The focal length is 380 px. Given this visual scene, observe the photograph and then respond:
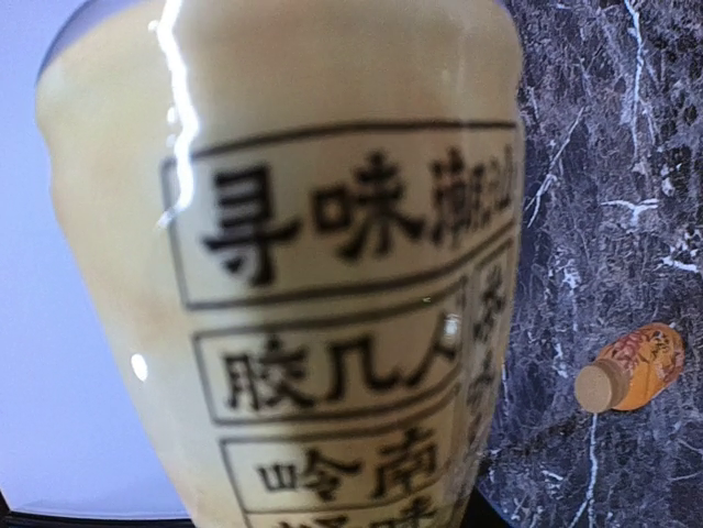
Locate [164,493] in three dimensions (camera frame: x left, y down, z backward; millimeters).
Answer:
(318, 407, -537)

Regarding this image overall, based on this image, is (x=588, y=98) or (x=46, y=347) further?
(x=46, y=347)

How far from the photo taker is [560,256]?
39.2 centimetres

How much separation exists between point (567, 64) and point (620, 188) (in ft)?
0.508

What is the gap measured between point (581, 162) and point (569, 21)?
0.166m

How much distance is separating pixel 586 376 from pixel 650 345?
2.54 inches

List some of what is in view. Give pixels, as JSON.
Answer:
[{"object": "bottle", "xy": [328, 275]}]

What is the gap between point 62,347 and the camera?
476 millimetres

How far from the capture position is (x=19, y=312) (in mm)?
449

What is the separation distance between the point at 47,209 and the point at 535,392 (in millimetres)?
759

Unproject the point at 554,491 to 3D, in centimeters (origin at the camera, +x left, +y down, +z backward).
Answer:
(-28.5, 30.3, -38.9)

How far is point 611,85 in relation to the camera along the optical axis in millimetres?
283

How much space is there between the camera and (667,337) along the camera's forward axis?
233 millimetres

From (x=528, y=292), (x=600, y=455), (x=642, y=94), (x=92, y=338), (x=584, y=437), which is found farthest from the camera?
(x=92, y=338)

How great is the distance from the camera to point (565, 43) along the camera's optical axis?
325mm

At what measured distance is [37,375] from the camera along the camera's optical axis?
1.519ft

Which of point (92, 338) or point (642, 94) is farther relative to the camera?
point (92, 338)

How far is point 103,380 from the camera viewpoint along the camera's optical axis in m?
0.502
